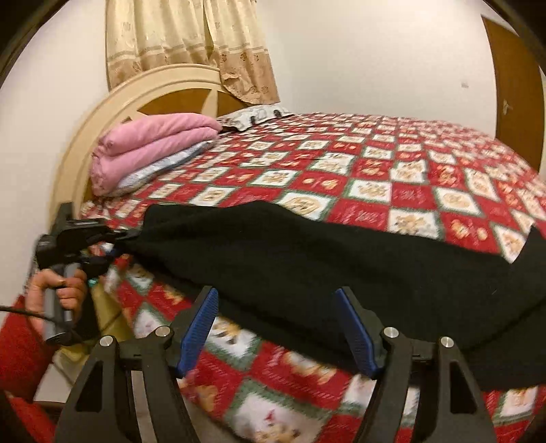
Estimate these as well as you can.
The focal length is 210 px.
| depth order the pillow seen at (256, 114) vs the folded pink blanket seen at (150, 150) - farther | pillow |
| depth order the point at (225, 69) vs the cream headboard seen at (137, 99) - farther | point at (225, 69) |
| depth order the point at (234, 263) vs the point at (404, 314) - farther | point at (234, 263) |
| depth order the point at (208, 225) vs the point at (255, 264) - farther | point at (208, 225) |
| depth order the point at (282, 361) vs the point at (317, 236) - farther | point at (317, 236) |
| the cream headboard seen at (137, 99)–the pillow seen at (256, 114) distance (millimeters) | 715 |
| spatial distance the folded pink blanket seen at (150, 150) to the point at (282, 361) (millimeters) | 750 |
